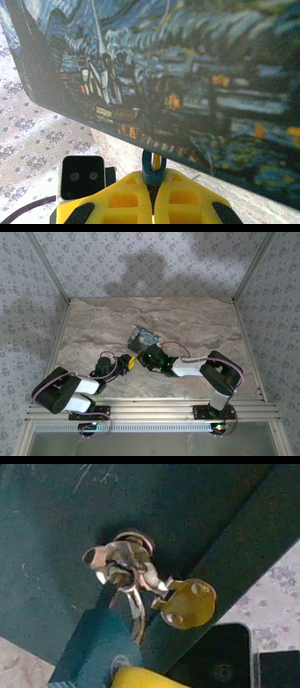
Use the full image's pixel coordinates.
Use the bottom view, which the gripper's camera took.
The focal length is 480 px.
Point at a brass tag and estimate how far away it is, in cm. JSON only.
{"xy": [188, 602], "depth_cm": 12.6}
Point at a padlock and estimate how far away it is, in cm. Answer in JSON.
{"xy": [93, 653], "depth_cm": 9.8}
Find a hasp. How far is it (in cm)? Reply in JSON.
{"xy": [121, 555], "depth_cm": 12.3}
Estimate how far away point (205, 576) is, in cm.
12.3
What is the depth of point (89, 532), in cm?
13.2
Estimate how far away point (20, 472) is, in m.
0.129
